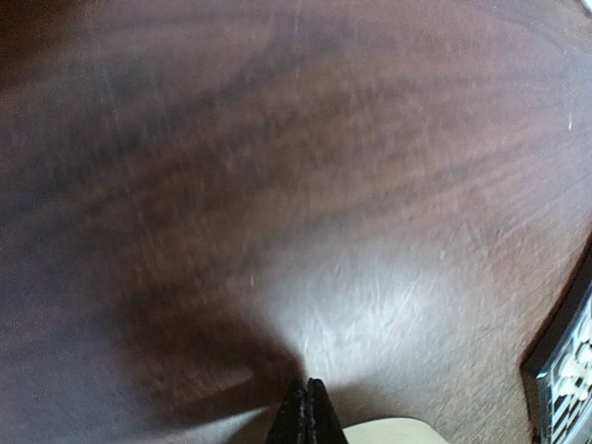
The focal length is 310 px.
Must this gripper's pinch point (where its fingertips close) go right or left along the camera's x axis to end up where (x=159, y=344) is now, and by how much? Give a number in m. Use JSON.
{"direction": "left", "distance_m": 0.042}

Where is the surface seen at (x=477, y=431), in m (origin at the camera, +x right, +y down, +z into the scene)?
(0.113, 0.131, 0.152)

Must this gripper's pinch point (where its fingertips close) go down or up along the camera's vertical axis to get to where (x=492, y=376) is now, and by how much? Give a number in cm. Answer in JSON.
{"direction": "down", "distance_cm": 3.0}

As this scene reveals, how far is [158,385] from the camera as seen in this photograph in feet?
0.26

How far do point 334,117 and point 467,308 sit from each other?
9.8 cm

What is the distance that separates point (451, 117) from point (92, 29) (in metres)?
0.12

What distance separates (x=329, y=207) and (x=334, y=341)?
44mm

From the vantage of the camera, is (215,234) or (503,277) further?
(503,277)

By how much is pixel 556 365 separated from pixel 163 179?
0.796 feet

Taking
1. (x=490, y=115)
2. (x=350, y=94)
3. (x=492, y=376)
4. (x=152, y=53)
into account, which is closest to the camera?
(x=152, y=53)

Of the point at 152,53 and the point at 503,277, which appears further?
the point at 503,277

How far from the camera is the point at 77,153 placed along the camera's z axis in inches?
2.47

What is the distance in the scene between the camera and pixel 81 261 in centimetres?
6.7

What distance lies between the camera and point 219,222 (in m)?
0.08

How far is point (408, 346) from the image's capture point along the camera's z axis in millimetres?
110

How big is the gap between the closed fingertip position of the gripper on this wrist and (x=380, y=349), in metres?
0.03

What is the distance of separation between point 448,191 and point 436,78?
0.138 ft

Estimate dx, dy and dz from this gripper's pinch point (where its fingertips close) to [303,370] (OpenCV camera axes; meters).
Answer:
(-0.001, -0.007, 0.002)

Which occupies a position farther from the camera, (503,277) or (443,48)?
(503,277)

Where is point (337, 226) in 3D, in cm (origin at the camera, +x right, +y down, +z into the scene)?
(1.0, -0.1, 9.1)

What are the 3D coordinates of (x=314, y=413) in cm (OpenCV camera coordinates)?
(0.2, 4.7, 7.1)

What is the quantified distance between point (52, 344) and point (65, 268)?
2.5cm

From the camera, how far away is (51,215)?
0.204ft

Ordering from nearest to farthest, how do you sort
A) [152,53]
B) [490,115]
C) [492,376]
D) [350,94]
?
[152,53], [350,94], [490,115], [492,376]

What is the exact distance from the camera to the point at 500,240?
12.3cm

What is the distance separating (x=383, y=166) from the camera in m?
0.09

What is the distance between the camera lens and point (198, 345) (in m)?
0.08
